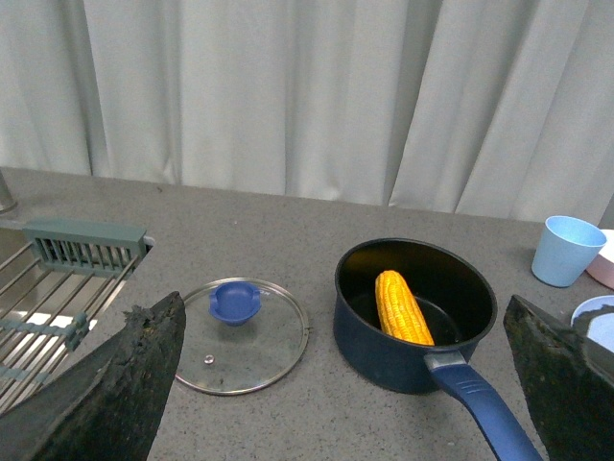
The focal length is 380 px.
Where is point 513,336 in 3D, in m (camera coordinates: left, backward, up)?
(-0.052, -0.095, -0.025)

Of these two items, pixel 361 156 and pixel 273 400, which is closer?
pixel 273 400

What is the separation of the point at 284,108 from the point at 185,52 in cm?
17.9

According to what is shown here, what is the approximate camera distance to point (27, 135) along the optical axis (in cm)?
73.6

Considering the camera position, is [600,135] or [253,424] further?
[600,135]

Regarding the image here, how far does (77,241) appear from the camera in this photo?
61.0cm

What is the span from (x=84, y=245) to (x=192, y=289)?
0.237 meters

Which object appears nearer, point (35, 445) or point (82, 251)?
point (35, 445)

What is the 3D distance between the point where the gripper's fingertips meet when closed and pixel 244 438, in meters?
0.305

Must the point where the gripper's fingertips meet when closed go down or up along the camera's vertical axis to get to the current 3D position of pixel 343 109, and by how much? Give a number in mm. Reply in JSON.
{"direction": "up", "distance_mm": 231}

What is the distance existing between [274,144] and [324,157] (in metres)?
0.092

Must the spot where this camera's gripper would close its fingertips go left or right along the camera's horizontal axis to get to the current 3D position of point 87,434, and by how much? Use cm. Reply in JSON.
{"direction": "left", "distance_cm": 4.6}

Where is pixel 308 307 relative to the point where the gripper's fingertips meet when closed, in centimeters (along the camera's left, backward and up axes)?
(0.8, -39.3, -7.4)

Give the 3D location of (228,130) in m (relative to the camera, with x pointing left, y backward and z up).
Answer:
(0.138, -0.679, 0.188)

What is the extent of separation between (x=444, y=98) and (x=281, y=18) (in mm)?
278

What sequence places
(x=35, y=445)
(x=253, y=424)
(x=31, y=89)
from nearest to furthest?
(x=35, y=445) → (x=253, y=424) → (x=31, y=89)

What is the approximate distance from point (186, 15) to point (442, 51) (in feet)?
1.280

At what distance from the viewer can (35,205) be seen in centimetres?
67.5

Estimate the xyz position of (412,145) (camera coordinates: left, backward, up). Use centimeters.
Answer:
(-17.7, -64.2, 15.2)

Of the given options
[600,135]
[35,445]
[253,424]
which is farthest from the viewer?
[600,135]

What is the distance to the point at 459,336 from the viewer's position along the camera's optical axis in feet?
1.474

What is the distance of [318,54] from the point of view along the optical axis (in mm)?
600

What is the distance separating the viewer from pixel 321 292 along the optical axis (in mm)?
521

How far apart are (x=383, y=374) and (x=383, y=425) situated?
4.8 centimetres

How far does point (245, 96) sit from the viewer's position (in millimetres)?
638

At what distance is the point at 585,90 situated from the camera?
586 mm

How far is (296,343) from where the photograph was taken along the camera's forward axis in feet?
1.452
